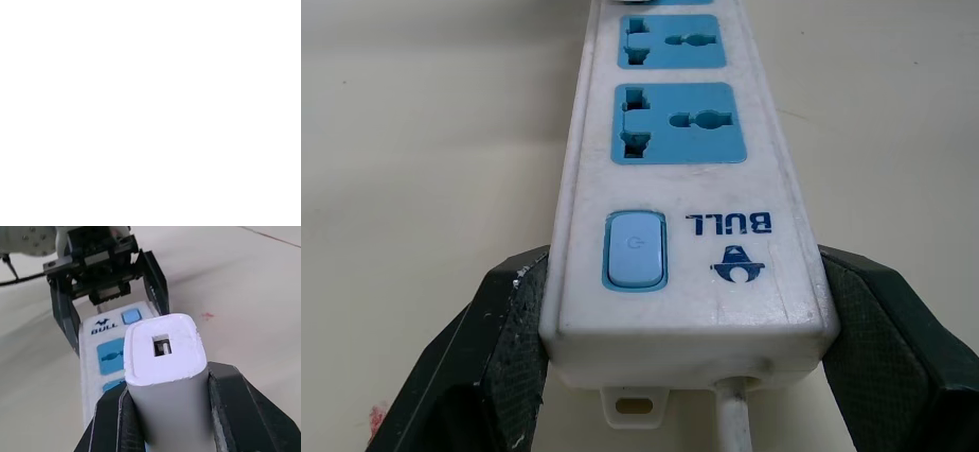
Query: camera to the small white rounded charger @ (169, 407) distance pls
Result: 8.4 cm
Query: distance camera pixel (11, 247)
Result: 31.1 cm
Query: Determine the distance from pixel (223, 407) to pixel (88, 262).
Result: 20.7 cm
